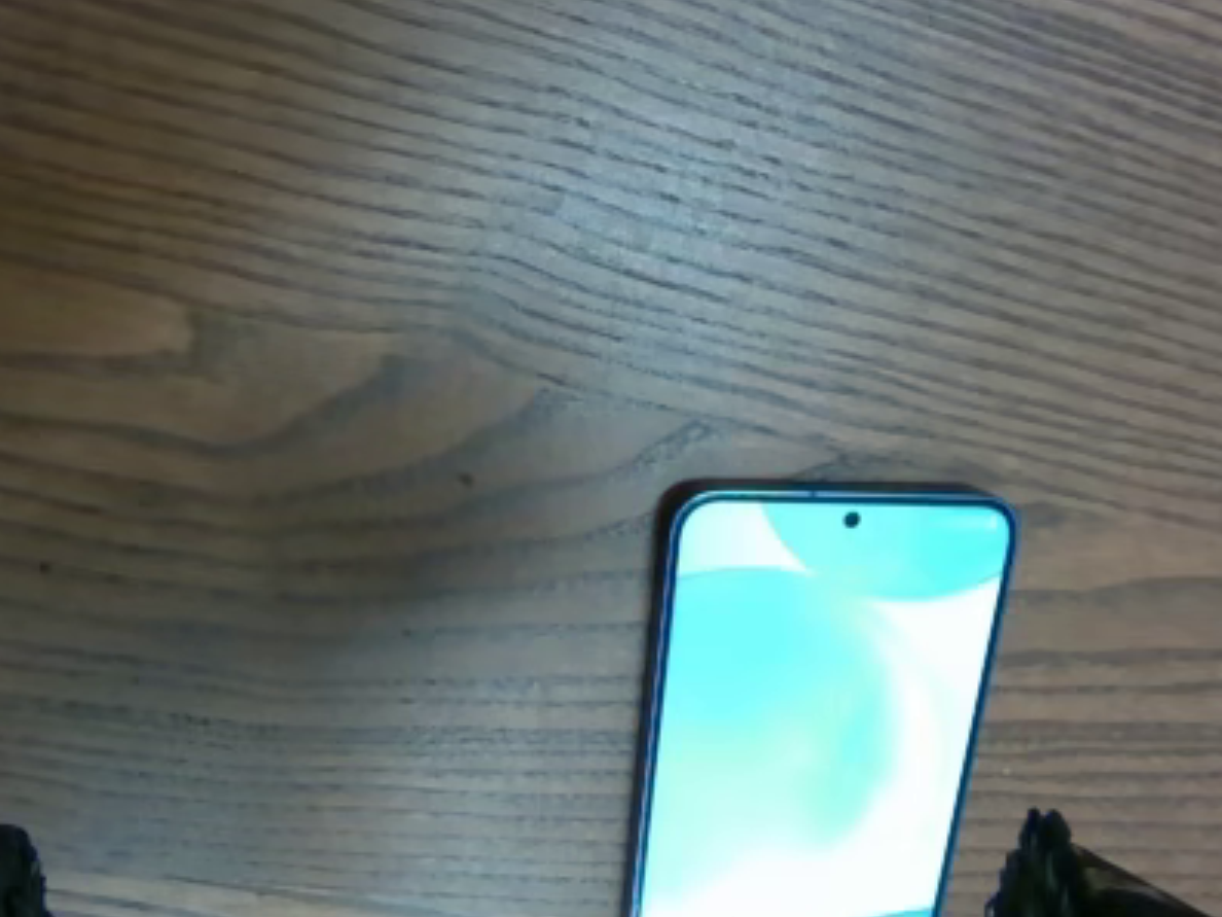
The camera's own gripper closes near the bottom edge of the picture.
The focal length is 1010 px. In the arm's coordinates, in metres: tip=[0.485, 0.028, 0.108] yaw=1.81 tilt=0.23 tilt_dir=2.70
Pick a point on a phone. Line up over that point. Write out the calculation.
Phone: pixel (831, 585)
Where the gripper would land: (449, 546)
Offset right in the image ≈ 0.077 m
Offset up in the image ≈ -0.009 m
Image right, in the arm's axes = (cos(yaw), sin(yaw)) = (cos(1.81), sin(1.81)) = (-0.237, 0.972)
Image up, in the arm's axes = (-sin(yaw), cos(yaw)) = (-0.972, -0.237)
Move = offset right × image right + offset up × image up = 0.077 × (-0.237, 0.972) + (-0.009) × (-0.972, -0.237) = (-0.010, 0.077) m
Goal = tip + move = (0.485, 0.028) + (-0.010, 0.077) = (0.475, 0.105) m
Length of the move = √((-0.010)² + 0.077²) = 0.078 m
Lined up before the move (within 0.02 m)? 0.078 ≥ 0.02, so no
